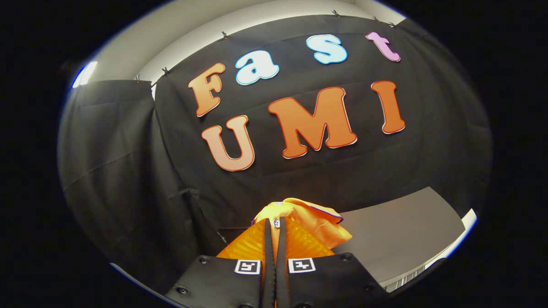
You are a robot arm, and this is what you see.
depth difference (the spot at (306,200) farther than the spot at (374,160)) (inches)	5.2
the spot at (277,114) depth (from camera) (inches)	27.8
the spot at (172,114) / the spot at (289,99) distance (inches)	31.5
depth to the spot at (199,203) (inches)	34.8
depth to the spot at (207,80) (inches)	28.8
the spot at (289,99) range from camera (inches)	26.6
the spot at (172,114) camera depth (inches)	32.5
